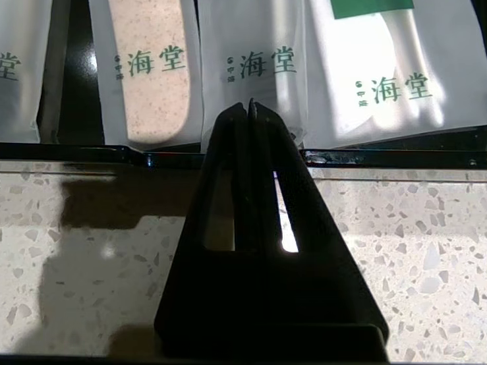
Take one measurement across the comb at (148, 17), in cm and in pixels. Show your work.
Physical span ~ 2.5 cm
Endpoints: (112, 24), (182, 12)
Span in the image = sqrt((182 - 112)**2 + (24 - 12)**2) = 71 px
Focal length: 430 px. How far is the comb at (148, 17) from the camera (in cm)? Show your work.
Depth = focal length * physical span / span in the image = 430 * 2.5 / 71 = 15.1 cm
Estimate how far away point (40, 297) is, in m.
0.15
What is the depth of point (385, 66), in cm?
14.6
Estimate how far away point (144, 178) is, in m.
0.16
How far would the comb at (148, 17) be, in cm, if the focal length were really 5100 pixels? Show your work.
Depth = focal length * physical span / span in the image = 5100 * 2.5 / 71 = 179.6 cm
